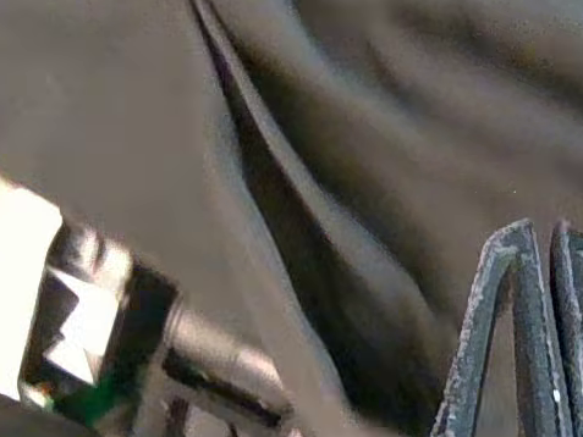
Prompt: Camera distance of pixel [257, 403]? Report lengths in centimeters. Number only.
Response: 69.7

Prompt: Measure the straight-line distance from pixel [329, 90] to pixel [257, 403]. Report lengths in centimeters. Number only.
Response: 57.0

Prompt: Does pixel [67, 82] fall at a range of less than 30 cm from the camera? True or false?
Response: True

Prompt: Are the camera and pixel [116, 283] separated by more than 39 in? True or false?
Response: False

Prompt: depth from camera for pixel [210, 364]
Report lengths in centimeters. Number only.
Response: 69.2

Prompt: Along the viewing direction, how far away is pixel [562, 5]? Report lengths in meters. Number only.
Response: 0.138

